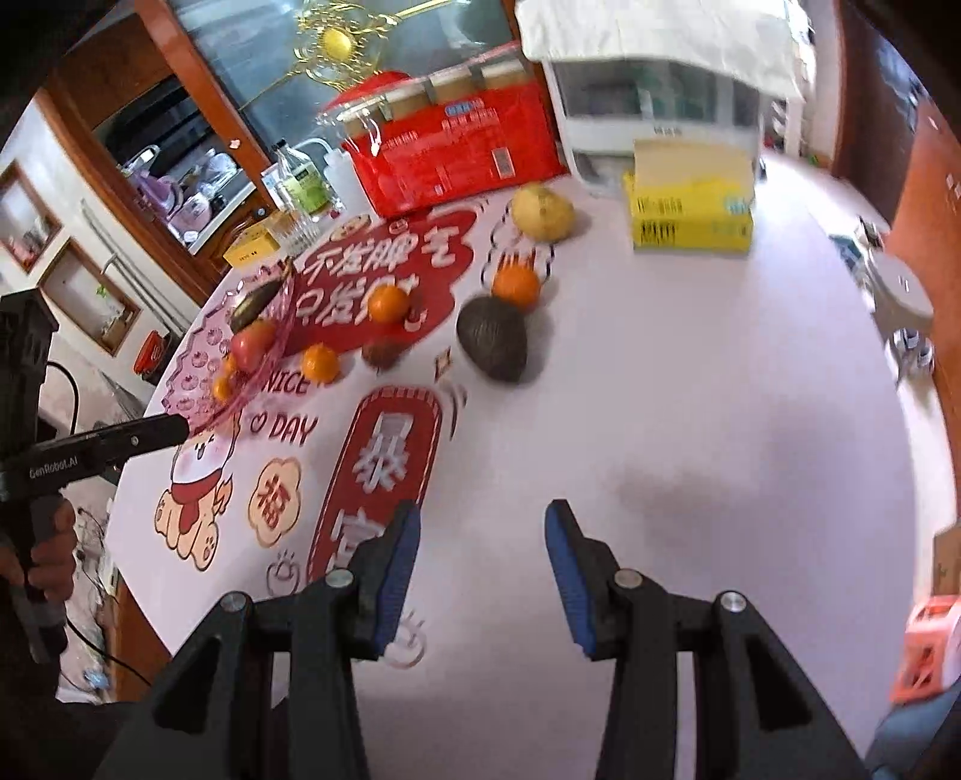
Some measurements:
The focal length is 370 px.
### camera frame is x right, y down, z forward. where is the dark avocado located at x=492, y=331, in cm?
(0.8, -6.1, 26.9)

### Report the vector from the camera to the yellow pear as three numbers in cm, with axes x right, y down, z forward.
(6.0, -19.9, 32.7)

